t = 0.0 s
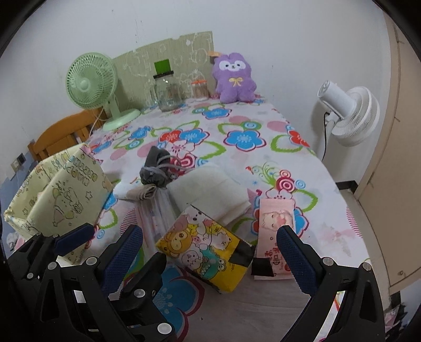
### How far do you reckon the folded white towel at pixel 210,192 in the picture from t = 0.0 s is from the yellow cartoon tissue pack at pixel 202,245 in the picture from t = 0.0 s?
It comes to 7.0 centimetres.

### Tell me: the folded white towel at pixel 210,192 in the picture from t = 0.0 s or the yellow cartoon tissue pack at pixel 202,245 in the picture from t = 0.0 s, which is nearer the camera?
The yellow cartoon tissue pack, it seems.

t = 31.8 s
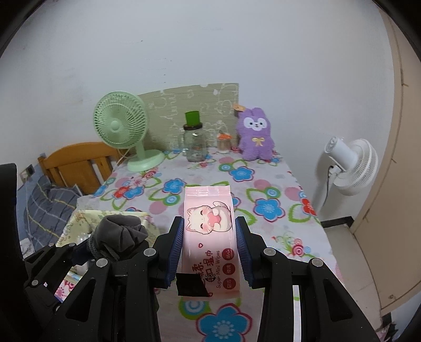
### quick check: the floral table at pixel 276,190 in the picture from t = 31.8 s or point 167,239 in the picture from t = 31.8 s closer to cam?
Going with point 167,239 in the picture from t = 31.8 s.

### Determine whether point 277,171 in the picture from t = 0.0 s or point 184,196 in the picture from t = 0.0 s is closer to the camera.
Point 184,196 in the picture from t = 0.0 s is closer.

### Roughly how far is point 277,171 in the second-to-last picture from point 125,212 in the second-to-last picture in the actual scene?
Around 22.8 centimetres.

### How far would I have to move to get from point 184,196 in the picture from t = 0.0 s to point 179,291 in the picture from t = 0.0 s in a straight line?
About 10.7 centimetres, straight-line.

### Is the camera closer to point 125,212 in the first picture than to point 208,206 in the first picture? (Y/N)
N.

